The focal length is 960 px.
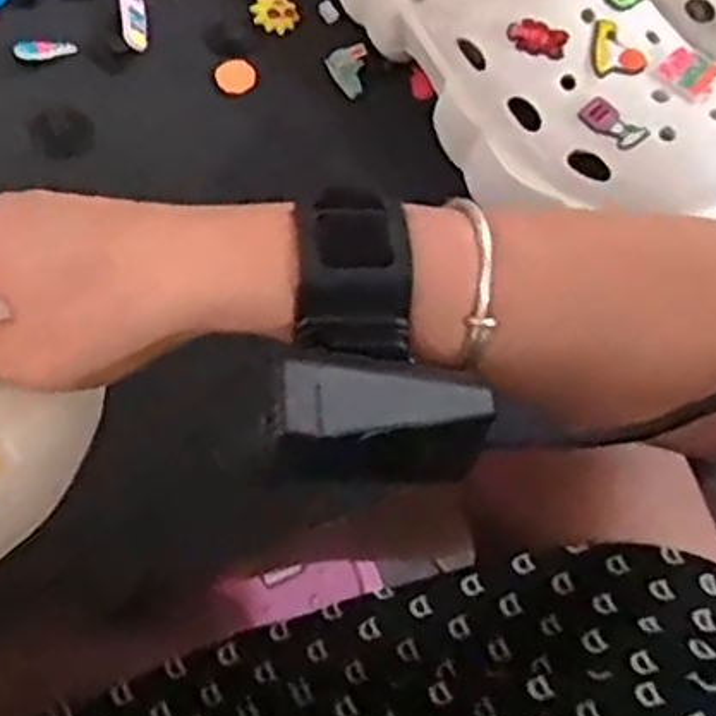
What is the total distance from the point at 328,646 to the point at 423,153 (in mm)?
306

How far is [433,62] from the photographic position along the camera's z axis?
1.620ft

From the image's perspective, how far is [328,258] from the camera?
0.958 feet

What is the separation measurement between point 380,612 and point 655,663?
157mm

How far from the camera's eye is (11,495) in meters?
0.341

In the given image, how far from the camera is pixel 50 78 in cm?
49.9

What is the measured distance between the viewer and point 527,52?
458mm

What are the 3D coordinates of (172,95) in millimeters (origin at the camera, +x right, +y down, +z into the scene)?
(-104, -147, 509)

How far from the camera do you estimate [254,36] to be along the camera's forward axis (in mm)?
534

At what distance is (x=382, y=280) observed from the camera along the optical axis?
29.5cm

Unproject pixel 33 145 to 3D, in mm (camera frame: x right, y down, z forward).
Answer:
(-172, -112, 477)

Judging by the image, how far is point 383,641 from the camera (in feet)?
2.053

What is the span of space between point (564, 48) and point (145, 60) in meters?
0.229

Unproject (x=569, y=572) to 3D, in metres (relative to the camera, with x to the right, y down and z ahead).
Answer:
(0.125, 0.125, 0.637)

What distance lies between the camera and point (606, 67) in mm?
456
